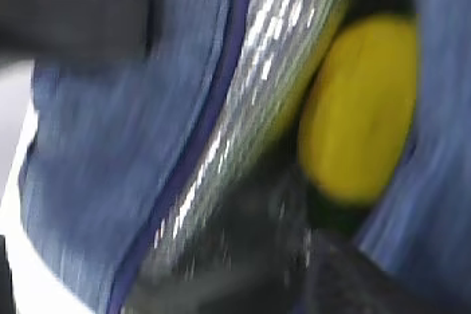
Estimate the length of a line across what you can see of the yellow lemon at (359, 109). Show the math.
True size ≈ 6.3 cm
Edges: (332, 200), (389, 15)
Apparent size = √((389 − 332)² + (200 − 15)²) = 194 px
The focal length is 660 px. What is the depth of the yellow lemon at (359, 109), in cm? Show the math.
Depth = focal length × true size / apparent size = 660 × 6.3 / 194 = 21.4 cm
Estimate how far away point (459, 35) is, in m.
0.104
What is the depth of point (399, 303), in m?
0.091
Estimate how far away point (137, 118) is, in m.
0.183
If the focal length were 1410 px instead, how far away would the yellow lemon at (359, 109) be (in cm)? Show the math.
Depth = focal length × true size / apparent size = 1410 × 6.3 / 194 = 45.8 cm
